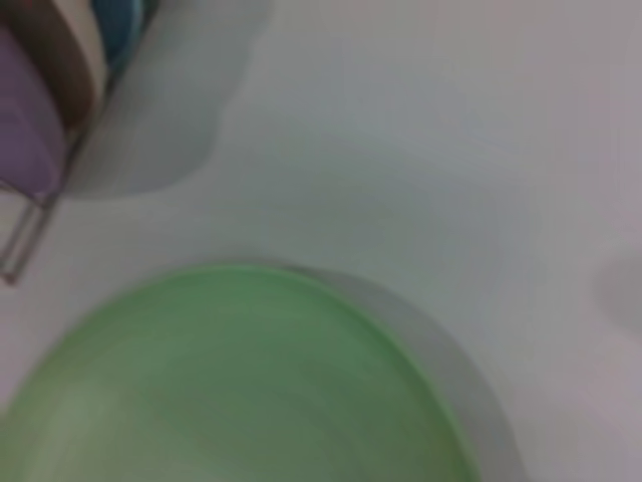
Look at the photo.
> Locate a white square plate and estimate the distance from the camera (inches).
There isn't a white square plate in this view.
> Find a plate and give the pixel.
(x=231, y=383)
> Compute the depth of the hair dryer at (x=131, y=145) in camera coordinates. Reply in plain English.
I can't see the hair dryer here.
